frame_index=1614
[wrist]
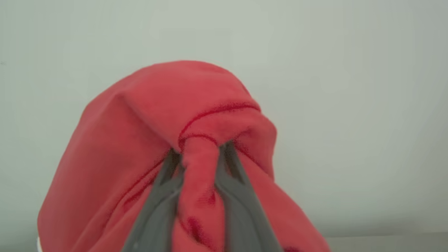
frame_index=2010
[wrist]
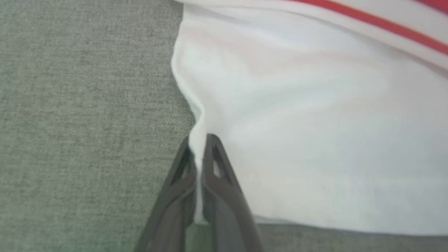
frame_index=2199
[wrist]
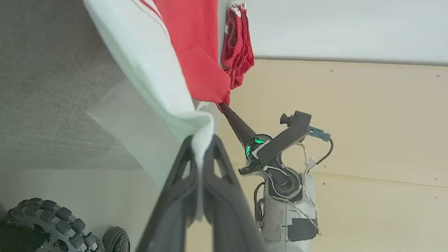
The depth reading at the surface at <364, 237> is 112 centimeters.
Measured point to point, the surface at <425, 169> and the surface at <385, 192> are 18 centimeters apart.
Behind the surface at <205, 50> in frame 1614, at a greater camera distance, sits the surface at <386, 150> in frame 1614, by 21 centimeters.
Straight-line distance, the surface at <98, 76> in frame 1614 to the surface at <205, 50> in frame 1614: 18 centimeters.
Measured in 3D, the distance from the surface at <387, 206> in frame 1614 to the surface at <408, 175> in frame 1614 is 10 centimeters.
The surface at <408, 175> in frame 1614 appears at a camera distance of 71 centimeters.
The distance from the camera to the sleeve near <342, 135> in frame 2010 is 11 centimeters.
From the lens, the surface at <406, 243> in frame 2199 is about 110 centimeters away.
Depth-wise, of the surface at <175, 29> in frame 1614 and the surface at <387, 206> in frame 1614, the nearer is the surface at <175, 29> in frame 1614.
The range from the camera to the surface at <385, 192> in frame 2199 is 114 centimeters.
